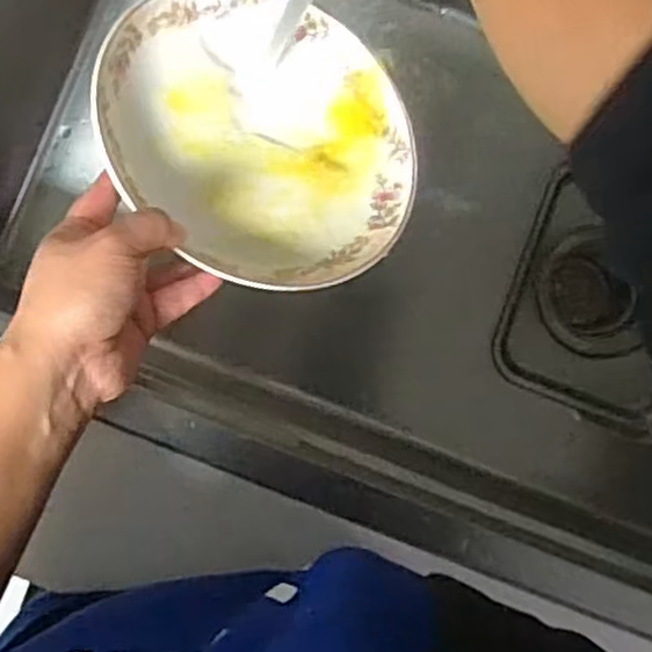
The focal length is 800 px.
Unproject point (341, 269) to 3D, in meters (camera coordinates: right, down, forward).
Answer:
(0.008, -0.032, 0.444)

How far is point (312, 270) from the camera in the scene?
1.453 feet

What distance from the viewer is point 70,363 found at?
1.105 feet

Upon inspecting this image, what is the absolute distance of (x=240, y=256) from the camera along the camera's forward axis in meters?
0.434

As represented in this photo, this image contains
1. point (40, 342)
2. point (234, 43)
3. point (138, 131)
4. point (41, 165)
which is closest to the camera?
point (40, 342)

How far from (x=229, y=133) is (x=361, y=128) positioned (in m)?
0.088

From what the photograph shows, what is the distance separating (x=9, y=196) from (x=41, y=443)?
1.074 feet

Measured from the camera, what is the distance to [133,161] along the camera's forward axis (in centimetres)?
41.8

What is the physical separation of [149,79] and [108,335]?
0.172 meters

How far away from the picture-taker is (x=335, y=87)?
49.5 centimetres

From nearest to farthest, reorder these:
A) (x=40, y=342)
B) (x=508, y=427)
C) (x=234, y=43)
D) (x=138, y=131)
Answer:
1. (x=40, y=342)
2. (x=138, y=131)
3. (x=234, y=43)
4. (x=508, y=427)

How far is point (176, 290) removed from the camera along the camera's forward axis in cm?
40.4

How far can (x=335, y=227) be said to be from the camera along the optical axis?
0.472m

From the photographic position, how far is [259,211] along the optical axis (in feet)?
1.501

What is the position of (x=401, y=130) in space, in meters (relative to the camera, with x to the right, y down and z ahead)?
(0.047, -0.122, 0.490)

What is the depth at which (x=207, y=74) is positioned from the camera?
46.2cm

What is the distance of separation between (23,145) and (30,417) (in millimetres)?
342

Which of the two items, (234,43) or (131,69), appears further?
(234,43)

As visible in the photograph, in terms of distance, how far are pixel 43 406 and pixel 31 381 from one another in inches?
0.47

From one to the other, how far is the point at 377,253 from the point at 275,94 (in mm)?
125

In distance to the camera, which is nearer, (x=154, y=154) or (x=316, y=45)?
(x=154, y=154)

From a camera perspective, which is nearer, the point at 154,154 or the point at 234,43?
the point at 154,154

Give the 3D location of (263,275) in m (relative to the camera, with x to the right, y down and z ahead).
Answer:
(-0.034, -0.028, 0.428)
